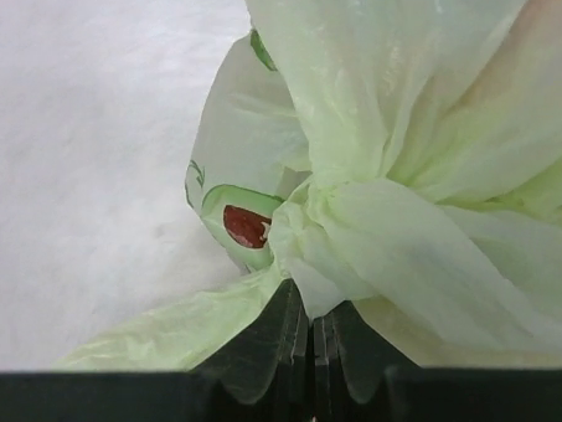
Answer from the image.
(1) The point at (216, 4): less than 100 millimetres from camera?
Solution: No
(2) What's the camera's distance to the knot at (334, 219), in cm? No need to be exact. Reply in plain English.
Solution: The distance from the camera to the knot at (334, 219) is 13 centimetres.
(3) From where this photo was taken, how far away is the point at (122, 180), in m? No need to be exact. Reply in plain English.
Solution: Relative to the camera, the point at (122, 180) sits at a depth of 0.27 metres.
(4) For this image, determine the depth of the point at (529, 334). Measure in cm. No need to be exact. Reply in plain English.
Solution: The point at (529, 334) appears at a camera distance of 15 centimetres.
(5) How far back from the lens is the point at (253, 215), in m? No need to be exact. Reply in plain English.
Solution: Seen from the camera, the point at (253, 215) lies at a depth of 0.17 metres.
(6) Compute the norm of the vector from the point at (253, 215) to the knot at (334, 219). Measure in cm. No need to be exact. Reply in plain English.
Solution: The direct distance between the point at (253, 215) and the knot at (334, 219) works out to 4 centimetres.
